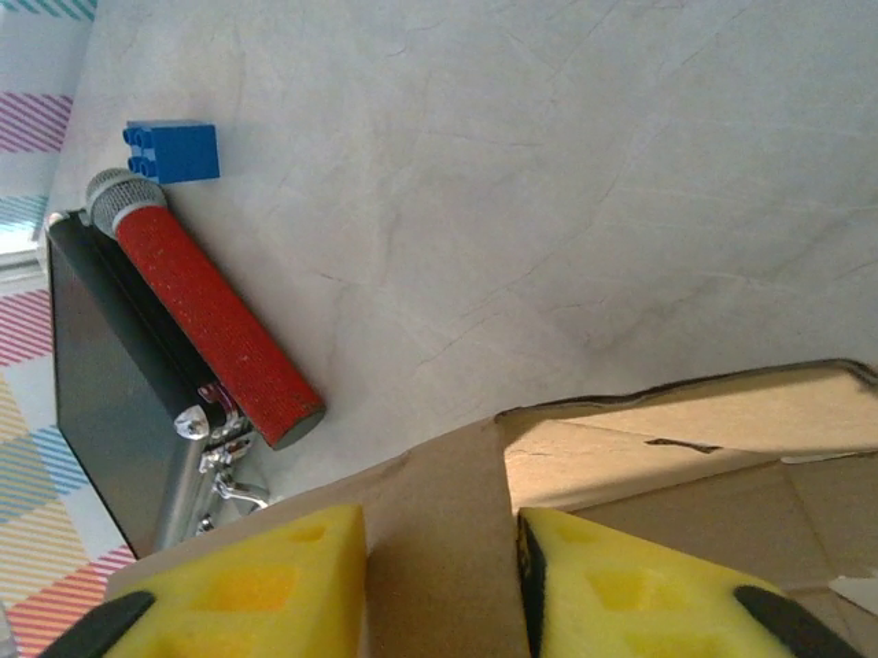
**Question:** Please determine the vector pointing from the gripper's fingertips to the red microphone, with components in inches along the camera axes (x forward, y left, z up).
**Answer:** (9.6, 5.7, 2.0)

